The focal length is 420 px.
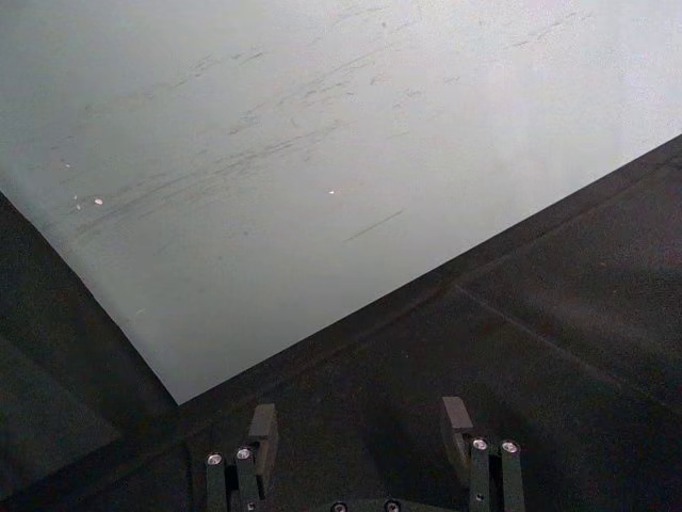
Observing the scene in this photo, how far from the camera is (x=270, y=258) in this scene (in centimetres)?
71.1

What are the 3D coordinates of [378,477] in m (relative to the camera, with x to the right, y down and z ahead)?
(0.024, 0.149, 0.274)

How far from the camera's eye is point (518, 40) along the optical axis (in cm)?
74.3

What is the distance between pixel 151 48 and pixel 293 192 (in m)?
0.282

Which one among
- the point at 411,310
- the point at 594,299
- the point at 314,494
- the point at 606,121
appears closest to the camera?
the point at 314,494

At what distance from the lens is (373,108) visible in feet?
2.272

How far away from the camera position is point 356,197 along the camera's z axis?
73.1 cm

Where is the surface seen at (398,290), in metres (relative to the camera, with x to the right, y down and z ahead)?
(0.058, 0.043, 0.442)

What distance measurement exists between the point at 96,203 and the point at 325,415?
476mm

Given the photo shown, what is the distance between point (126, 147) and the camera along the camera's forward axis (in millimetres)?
591

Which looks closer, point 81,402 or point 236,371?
point 81,402

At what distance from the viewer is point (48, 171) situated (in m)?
0.569

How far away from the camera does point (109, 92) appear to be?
56.3 cm

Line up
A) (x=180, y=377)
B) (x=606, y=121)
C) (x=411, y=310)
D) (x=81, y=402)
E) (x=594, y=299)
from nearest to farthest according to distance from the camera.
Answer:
(x=594, y=299) < (x=411, y=310) < (x=81, y=402) < (x=180, y=377) < (x=606, y=121)

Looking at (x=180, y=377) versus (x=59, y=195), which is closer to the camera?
(x=59, y=195)

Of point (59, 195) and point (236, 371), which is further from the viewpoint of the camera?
point (236, 371)

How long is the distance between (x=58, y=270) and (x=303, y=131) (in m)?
0.402

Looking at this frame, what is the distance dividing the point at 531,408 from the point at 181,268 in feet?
1.802

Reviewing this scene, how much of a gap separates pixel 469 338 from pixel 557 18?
0.701m

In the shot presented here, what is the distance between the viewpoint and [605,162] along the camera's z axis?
90.8cm

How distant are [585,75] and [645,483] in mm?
812

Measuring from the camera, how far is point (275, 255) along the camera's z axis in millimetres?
711

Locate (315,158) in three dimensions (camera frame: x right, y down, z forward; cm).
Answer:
(-4.4, -14.8, 68.6)
